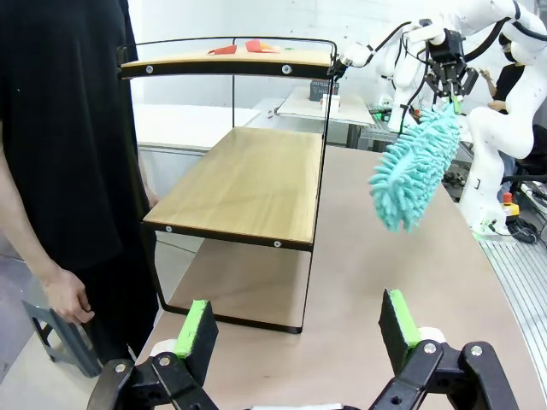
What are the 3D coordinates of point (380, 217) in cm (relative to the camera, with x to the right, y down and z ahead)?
(13.9, 1.0, 39.3)

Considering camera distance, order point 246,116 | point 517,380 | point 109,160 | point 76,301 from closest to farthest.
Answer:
1. point 517,380
2. point 76,301
3. point 109,160
4. point 246,116

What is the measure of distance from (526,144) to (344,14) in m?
2.874

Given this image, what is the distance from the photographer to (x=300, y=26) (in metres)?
2.964

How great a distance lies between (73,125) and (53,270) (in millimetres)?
260

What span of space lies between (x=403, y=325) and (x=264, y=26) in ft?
11.742

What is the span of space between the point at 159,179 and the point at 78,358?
136.7cm

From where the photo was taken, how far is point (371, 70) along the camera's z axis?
281.3 centimetres

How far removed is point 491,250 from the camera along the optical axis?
797 millimetres

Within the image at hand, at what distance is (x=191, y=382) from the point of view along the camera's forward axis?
0.275 ft

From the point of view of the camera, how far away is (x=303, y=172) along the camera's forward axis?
1.569 ft

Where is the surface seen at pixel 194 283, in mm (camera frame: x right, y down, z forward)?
(-131, 119, 482)

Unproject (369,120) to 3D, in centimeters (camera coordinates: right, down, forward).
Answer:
(57.4, -54.8, 177.7)

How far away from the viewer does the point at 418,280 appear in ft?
1.661

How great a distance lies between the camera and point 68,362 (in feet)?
3.266

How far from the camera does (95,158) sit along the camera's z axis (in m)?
0.483

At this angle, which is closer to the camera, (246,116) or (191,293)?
(191,293)

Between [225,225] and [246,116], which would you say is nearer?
[225,225]

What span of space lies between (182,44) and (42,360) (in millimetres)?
2302

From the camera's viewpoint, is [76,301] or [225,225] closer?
[225,225]

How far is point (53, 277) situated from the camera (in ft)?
1.477

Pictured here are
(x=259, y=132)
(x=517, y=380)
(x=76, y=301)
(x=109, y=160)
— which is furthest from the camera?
(x=259, y=132)

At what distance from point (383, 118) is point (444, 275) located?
1.840 metres
